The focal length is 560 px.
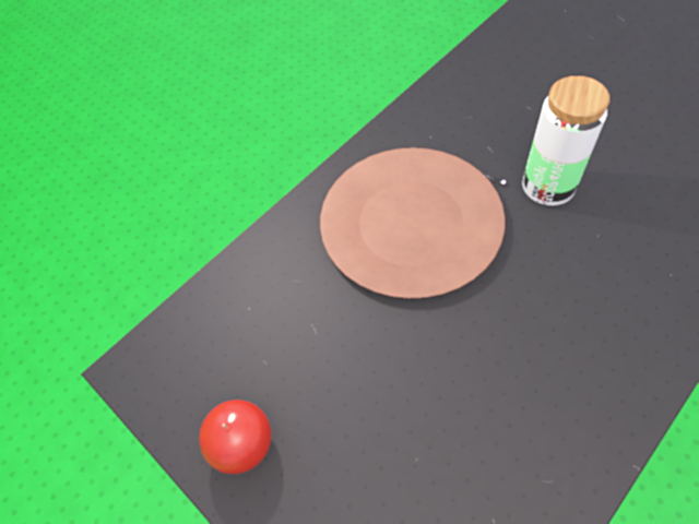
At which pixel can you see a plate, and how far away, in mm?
[412, 223], 682 mm

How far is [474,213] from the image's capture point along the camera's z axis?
2.217ft

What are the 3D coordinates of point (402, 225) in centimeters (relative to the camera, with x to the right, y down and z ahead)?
(6.5, -4.5, 68.2)

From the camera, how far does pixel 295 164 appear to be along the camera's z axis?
1.757 metres

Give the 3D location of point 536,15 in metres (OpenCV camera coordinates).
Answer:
(0.291, -0.383, 0.869)

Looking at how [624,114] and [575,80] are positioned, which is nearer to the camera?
[575,80]

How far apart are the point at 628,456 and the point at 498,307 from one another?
0.622 ft

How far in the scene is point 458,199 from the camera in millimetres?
693

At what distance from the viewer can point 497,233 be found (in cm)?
65.2

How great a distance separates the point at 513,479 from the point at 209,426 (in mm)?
290

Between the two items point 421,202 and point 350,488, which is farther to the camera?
point 421,202

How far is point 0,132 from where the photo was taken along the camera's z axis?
76.83 inches

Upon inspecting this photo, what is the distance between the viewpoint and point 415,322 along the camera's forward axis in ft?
2.027

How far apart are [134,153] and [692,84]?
1.600 m

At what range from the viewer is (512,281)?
63.4 centimetres

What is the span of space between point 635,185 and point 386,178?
30.6cm

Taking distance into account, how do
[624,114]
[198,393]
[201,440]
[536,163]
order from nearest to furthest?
[201,440], [198,393], [536,163], [624,114]

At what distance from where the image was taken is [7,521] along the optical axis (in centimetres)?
127.4

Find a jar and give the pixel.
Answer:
(565,139)
